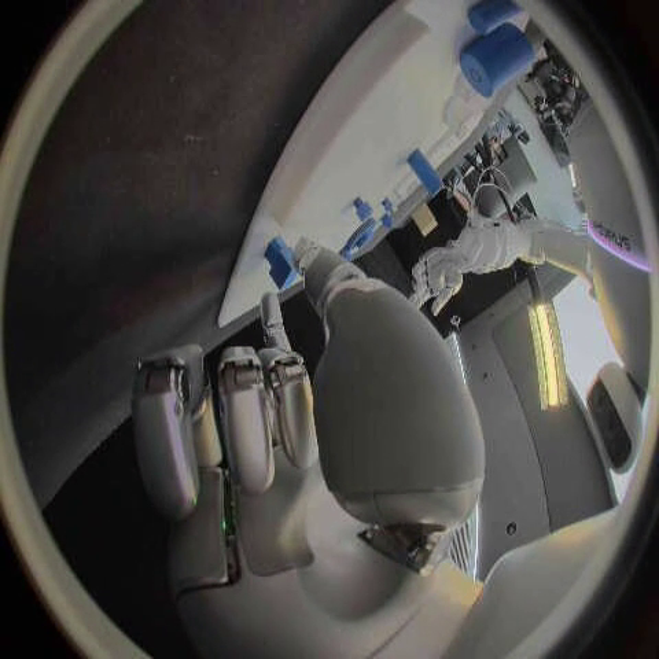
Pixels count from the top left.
Which one is less deep in the scene, point (276, 131) or point (282, 256)? Reply in plain English. Point (276, 131) is the nearer one.
I'd like to know which is nearer the camera: point (218, 280) or point (271, 155). Reply in plain English. That's point (271, 155).
Find the distance between point (282, 201) and the camera. Use centimeters. Reply in plain English. Approximately 8.8 cm.
which one is more distant point (348, 128) or point (175, 315)
Reply in plain English. Point (175, 315).
What is the direct line distance between point (218, 280) and point (271, 155)? Use centimeters. Reply in plain English. Roughly 8.0 cm.
How far would I have to move to get from point (276, 131) to point (348, 128) in a straight line? Use centimeters. Reply in plain English. Straight line: 3.2 cm.
